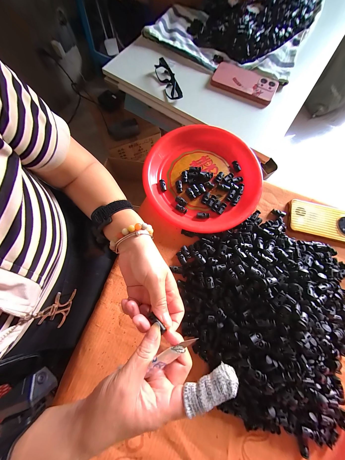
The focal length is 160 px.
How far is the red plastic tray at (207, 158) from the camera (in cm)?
35.0
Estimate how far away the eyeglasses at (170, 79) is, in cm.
40.6
